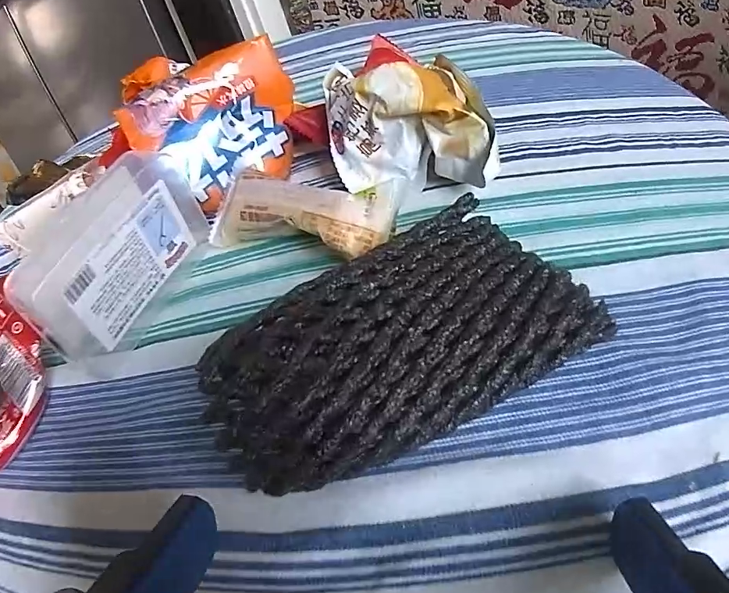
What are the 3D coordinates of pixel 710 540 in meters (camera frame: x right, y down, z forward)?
(0.096, 0.065, 0.095)

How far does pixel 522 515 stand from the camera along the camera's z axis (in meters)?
0.118

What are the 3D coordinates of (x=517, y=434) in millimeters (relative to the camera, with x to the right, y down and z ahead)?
(46, 41, 134)

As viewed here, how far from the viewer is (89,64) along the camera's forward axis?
812mm

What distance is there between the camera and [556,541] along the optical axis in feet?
0.361

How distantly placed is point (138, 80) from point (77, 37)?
0.852 meters

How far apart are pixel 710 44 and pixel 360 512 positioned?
0.668 meters

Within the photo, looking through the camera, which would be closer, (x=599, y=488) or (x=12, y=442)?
(x=599, y=488)

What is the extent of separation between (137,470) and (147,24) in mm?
847

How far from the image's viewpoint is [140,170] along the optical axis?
181 mm

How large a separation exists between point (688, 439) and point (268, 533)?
0.133 meters

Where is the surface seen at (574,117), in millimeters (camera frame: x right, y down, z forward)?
(117, -107, 245)

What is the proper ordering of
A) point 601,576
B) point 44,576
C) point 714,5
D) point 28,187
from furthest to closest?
1. point 714,5
2. point 28,187
3. point 44,576
4. point 601,576

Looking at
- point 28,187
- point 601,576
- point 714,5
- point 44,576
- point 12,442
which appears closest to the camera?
point 601,576

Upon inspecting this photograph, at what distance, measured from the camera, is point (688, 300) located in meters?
0.148

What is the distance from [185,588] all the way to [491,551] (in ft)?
0.262

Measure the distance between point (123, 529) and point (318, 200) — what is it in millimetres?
143

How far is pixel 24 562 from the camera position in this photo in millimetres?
141

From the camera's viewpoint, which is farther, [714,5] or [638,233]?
[714,5]

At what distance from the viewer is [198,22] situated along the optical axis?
64.6 cm

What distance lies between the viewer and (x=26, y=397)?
0.603ft

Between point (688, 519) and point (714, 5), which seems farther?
point (714, 5)

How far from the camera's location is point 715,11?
0.403 m
